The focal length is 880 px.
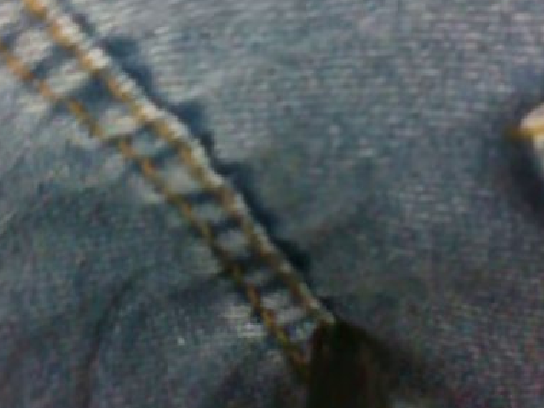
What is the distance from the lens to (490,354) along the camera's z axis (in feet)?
0.371

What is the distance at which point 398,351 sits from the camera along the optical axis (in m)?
0.115

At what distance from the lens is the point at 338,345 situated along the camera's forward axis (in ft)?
0.387

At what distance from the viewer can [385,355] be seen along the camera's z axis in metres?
0.116

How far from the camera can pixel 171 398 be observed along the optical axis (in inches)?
4.45

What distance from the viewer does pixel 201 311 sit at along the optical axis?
0.114m

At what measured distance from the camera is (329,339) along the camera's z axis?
0.118 m

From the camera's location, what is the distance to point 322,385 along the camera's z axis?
0.358ft
